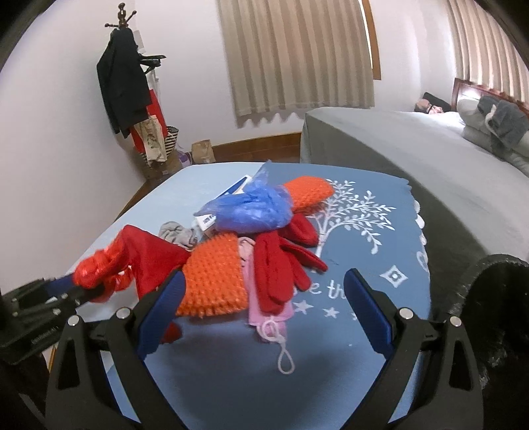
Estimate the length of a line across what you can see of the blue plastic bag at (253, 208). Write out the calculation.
Physical span ≈ 9.1 cm
Opposite edges: (221, 231), (284, 188)
Apparent span = sqrt((284 - 221)^2 + (231 - 188)^2) = 76 px
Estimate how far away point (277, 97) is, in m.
1.78
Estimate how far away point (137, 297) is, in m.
0.21
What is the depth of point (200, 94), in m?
1.72
